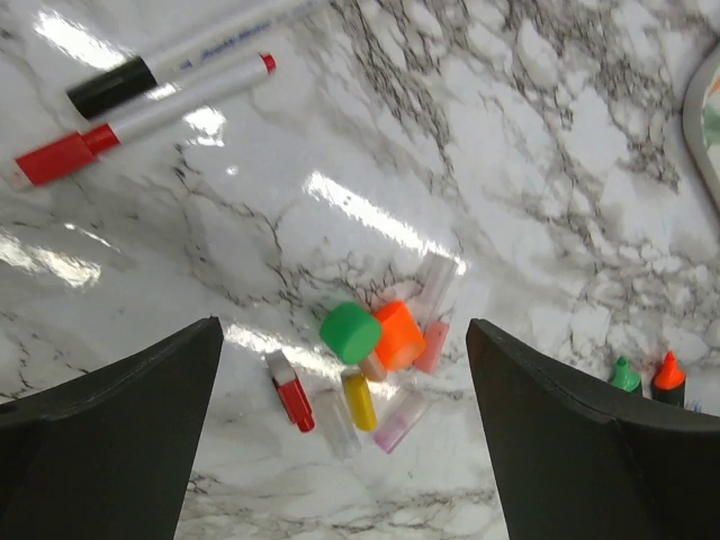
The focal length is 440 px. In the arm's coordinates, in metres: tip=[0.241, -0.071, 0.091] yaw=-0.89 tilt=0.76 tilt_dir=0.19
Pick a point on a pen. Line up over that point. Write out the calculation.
Pen: pixel (75, 151)
Spot straight below the gripper: (285, 281)
Offset right in the image ≈ -0.080 m
Offset up in the image ≈ 0.060 m
Image right, in the arm's axes = (cos(yaw), sin(yaw)) = (cos(-0.89), sin(-0.89)) = (0.629, -0.777)
Image up, in the arm's axes = (-sin(yaw), cos(yaw)) = (0.777, 0.629)
Move = offset right × image right + offset up × image up = -0.080 × (0.629, -0.777) + 0.060 × (0.777, 0.629) = (-0.004, 0.100) m
Goal = tip + move = (0.241, -0.071) + (-0.004, 0.100) = (0.237, 0.029) m
Length of the move = √((-0.004)² + 0.100²) = 0.100 m
Lined up to begin with (within 0.02 m)? 0.100 ≥ 0.02, so no
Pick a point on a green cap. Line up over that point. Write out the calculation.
Green cap: pixel (351, 331)
Spot straight below the gripper: (285, 281)
Offset right in the image ≈ 0.023 m
Offset up in the image ≈ -0.020 m
Image right, in the arm's axes = (cos(yaw), sin(yaw)) = (cos(-0.89), sin(-0.89)) = (0.629, -0.777)
Image up, in the arm's axes = (-sin(yaw), cos(yaw)) = (0.777, 0.629)
Move = offset right × image right + offset up × image up = 0.023 × (0.629, -0.777) + (-0.020) × (0.777, 0.629) = (-0.001, -0.030) m
Goal = tip + move = (0.241, -0.071) + (-0.001, -0.030) = (0.240, -0.101) m
Length of the move = √((-0.001)² + (-0.030)²) = 0.030 m
Lined up to begin with (within 0.02 m)? 0.030 ≥ 0.02, so no
